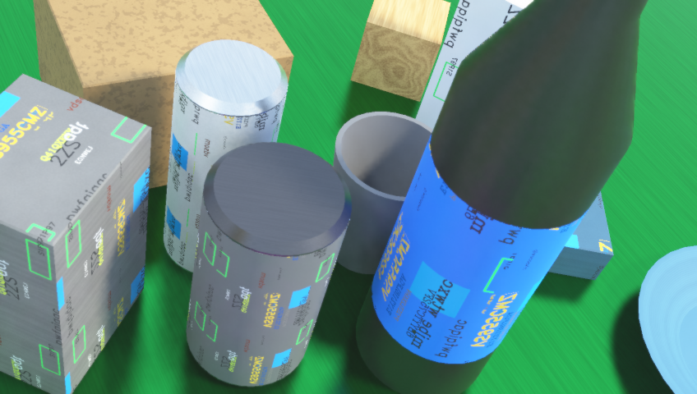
**Question:** Tell me which of the surface at (269, 98) and the cup located at (384, 168) is more distant from the lens.
**Answer:** The cup located at (384, 168)

**Question:** What distance separates the can located at (263, 260) from the camera? A rough figure will do. Write numbers in words.
**Answer:** Thirty-four centimetres

**Question:** Identify the one closer to the camera: the cube located at (400, 45) or the surface at (77, 101).
**Answer:** The surface at (77, 101)

**Question:** What is the depth value of the surface at (237, 104)? A rough figure will do. Write numbers in words.
**Answer:** Thirty-seven centimetres

**Question:** Could you tell me how far apart the cup located at (384, 168) and the surface at (269, 98) really are? A rough figure will do. Write numbers in words.
**Answer:** Thirteen centimetres

**Question:** For the log: distance between the cube located at (400, 45) and the surface at (443, 361)? A rough figure will do. Write numbers in words.
**Answer:** Twenty-five centimetres

